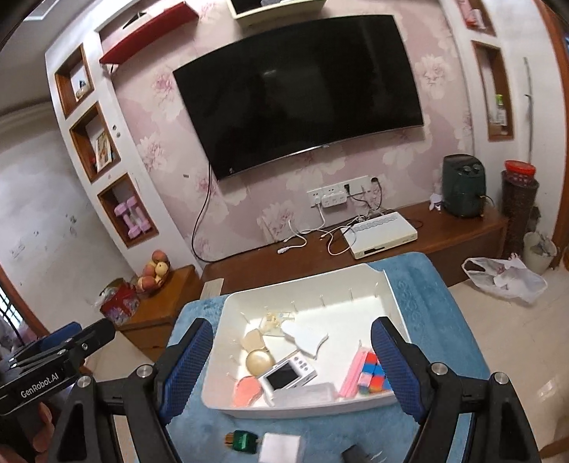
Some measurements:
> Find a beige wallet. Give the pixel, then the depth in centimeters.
not visible
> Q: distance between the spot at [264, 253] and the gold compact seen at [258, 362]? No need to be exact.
approx. 90 cm
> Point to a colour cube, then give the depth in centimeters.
[373, 373], 26 cm
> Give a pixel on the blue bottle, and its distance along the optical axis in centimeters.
not visible
